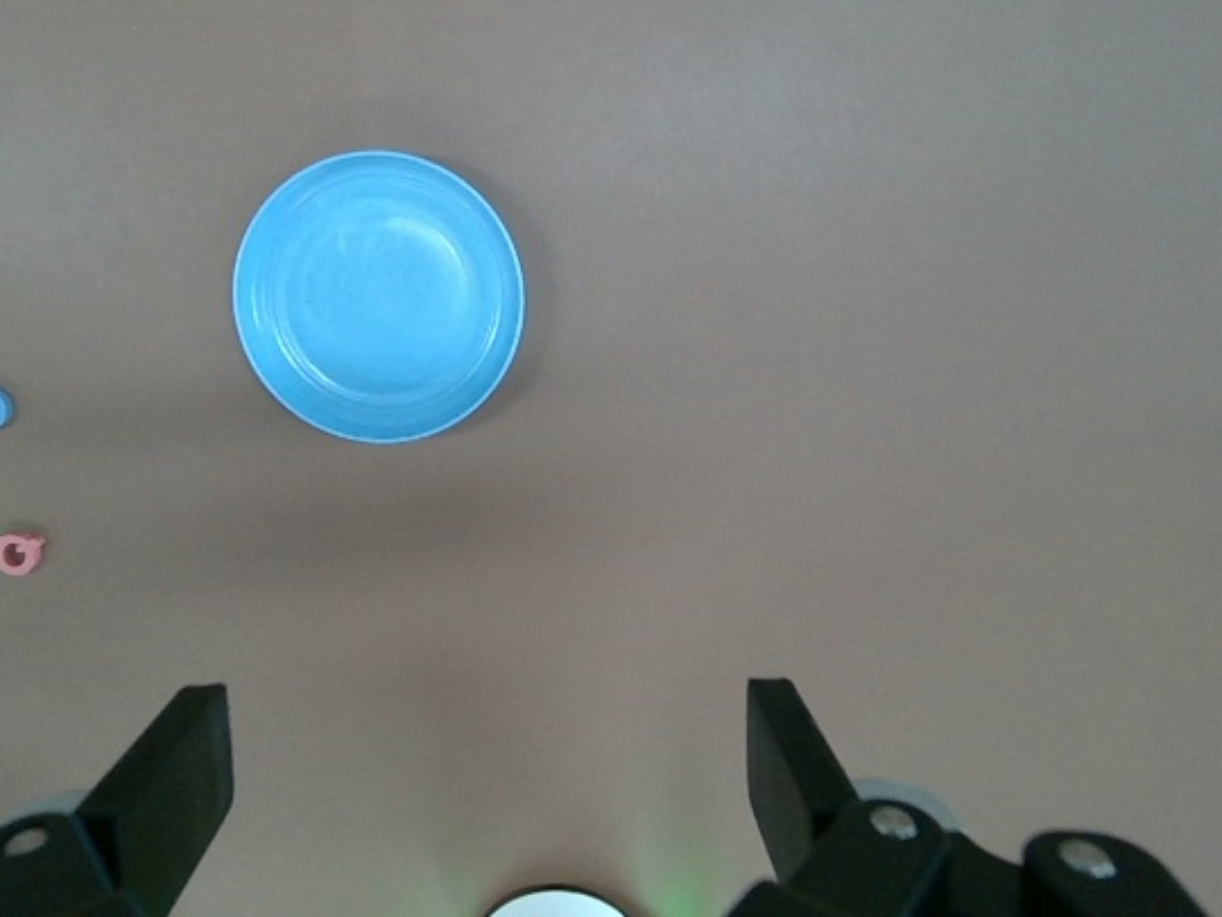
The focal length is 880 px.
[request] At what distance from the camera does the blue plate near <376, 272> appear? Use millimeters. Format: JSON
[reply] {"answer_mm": 610}
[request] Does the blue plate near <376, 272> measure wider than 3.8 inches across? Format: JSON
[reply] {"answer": true}
